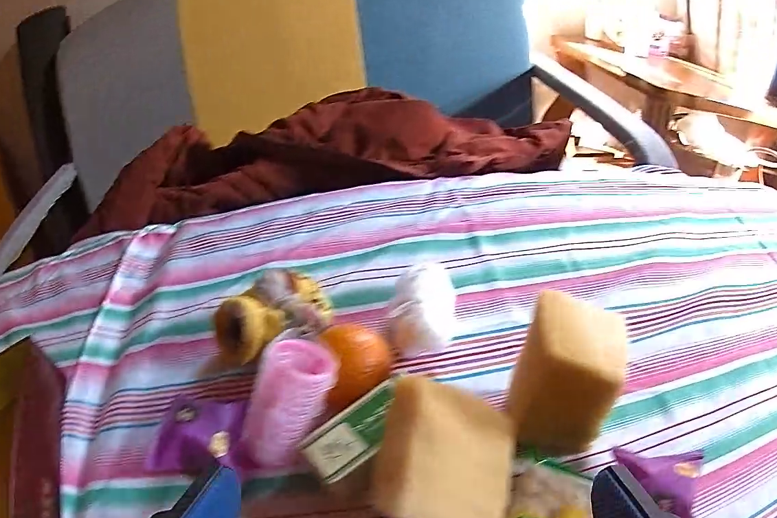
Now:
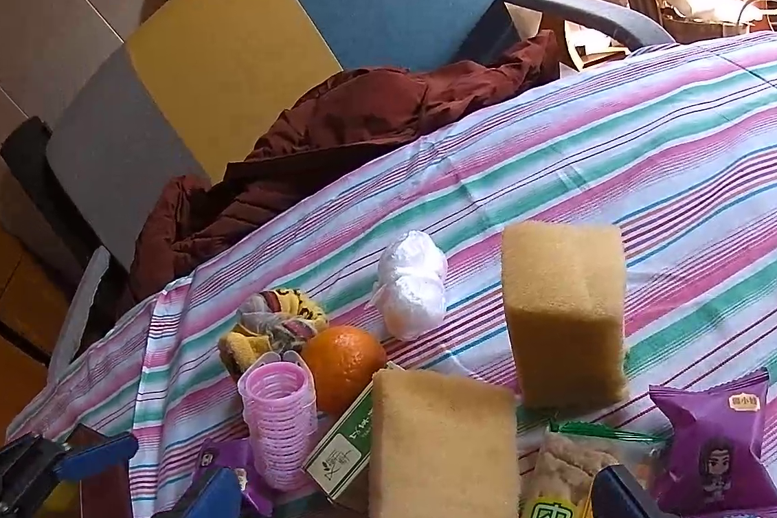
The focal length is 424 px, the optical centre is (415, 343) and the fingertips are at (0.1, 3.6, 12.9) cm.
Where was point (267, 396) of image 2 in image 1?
[294, 370]
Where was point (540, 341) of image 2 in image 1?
[563, 385]
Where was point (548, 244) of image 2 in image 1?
[581, 313]
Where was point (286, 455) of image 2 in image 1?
[288, 430]
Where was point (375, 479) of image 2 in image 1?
[390, 470]
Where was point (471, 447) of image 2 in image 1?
[478, 459]
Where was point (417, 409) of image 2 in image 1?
[441, 417]
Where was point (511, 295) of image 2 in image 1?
[545, 343]
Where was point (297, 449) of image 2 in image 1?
[299, 428]
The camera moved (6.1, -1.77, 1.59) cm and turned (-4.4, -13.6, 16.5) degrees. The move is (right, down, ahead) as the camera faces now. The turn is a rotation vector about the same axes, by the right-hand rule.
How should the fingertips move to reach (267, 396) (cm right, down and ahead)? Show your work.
Match in image 1: (294, 370)
Lens distortion: small
Corrected for the turn = (294, 370) rotated by (4.4, 13.6, -16.5) degrees = (404, 355)
Disparity in x = 404 - 267 = 137 px
Pixels from centre = 404 - 415 = -11 px
Depth = (focal length * move right - pixels from centre * move ahead) / disparity = (424 * 6.1 - (-11) * 1.59) / 137 = (2586.4 - (-17.49)) / 137 = 2603.89 / 137 = 19.0 cm
Right of the camera ~ -7.0 cm
Down from the camera ~ 2.5 cm
Offset = (right, down, depth) - fingertips = (-7.0, 2.5, 19.0) - (0.1, 3.6, 12.9) = (-7.1, -1.1, 6.1) cm
Is that point where the fingertips would close? no
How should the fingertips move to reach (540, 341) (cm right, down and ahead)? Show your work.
Match in image 1: (563, 385)
Lens distortion: small
Corrected for the turn = (563, 385) rotated by (4.4, 13.6, -16.5) degrees = (689, 291)
Disparity in x = 689 - 540 = 149 px
Pixels from centre = 689 - 415 = 274 px
Depth = (focal length * move right - pixels from centre * move ahead) / disparity = (424 * 6.1 - 274 * 1.59) / 149 = (2586.4 - 435.66) / 149 = 2150.74 / 149 = 14.4 cm
Right of the camera ~ 4.4 cm
Down from the camera ~ -0.1 cm
Offset = (right, down, depth) - fingertips = (4.4, -0.1, 14.4) - (0.1, 3.6, 12.9) = (4.3, -3.7, 1.5) cm
Is that point where the fingertips would close? no
